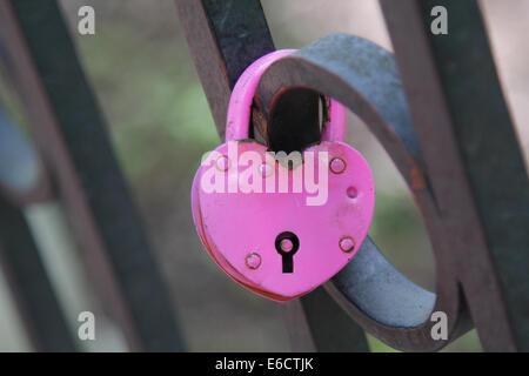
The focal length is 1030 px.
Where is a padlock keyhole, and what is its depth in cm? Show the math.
Location: (287, 249)
Endpoints: (286, 232), (288, 272)
Apparent size = sqrt((288 - 286)^2 + (272 - 232)^2) = 40 px
Physical size: about 1.1 cm
Depth = focal length * physical size / apparent size = 1030 * 1.1 / 40 = 28.3 cm
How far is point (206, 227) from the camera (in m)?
0.282
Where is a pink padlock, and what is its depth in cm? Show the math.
Location: (281, 202)
Endpoints: (250, 66), (302, 294)
Apparent size = sqrt((302 - 250)^2 + (294 - 66)^2) = 234 px
Physical size: about 6.5 cm
Depth = focal length * physical size / apparent size = 1030 * 6.5 / 234 = 28.6 cm
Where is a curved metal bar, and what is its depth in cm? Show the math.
Location: (395, 133)
Endpoints: (334, 34), (423, 349)
Apparent size = sqrt((423 - 334)^2 + (349 - 34)^2) = 327 px
Physical size: about 8.5 cm
Depth = focal length * physical size / apparent size = 1030 * 8.5 / 327 = 26.8 cm
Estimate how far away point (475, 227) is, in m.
0.239
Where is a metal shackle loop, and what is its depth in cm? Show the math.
Location: (248, 95)
Endpoints: (232, 93), (346, 121)
Apparent size = sqrt((346 - 232)^2 + (121 - 93)^2) = 117 px
Physical size: about 3.4 cm
Depth = focal length * physical size / apparent size = 1030 * 3.4 / 117 = 29.9 cm
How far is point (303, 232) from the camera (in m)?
0.291
